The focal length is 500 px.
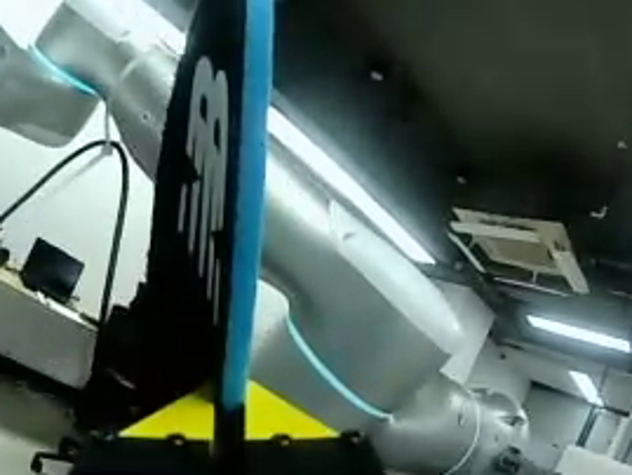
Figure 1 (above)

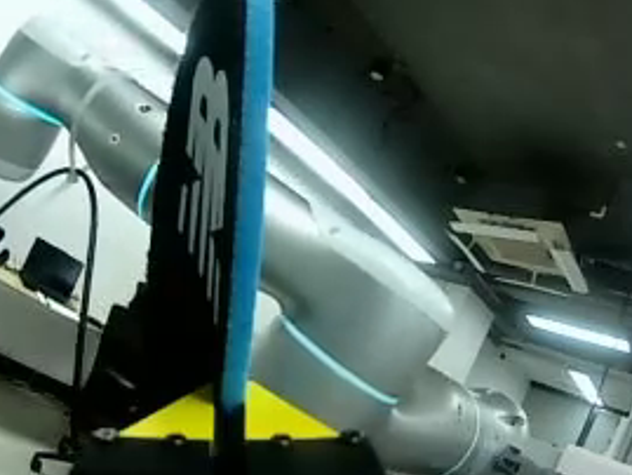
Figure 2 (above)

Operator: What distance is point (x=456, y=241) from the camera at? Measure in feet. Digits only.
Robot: 14.6
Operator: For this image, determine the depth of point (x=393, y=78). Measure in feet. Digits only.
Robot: 12.1
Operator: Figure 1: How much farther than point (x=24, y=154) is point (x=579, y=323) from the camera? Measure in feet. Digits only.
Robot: 6.6
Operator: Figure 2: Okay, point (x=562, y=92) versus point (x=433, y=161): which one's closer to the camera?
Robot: point (x=562, y=92)
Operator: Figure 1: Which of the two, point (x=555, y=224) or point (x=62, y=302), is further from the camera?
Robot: point (x=555, y=224)
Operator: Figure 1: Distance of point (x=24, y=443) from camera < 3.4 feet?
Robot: no
